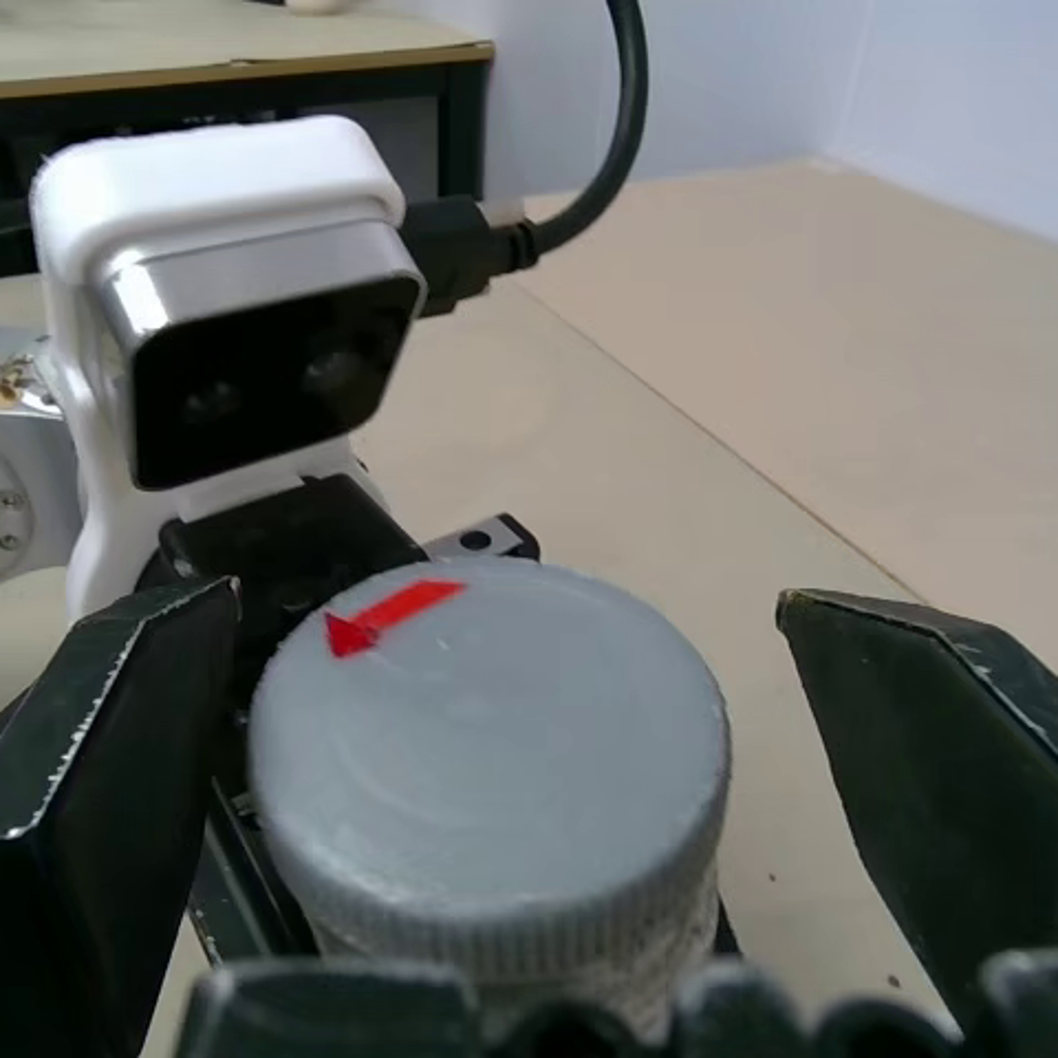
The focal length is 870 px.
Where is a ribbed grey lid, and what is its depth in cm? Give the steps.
Pixel: (490, 792)
Opposite edges: (254, 783), (727, 755)
Apparent size = √((727 − 254)² + (783 − 755)²) = 474 px
Real size ≈ 4.2 cm
Distance from the camera = focal length × real size ÷ apparent size = 870 × 4.2 ÷ 474 = 7.7 cm
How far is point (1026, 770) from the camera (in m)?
0.063
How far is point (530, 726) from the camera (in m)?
0.077
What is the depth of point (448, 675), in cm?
8.2
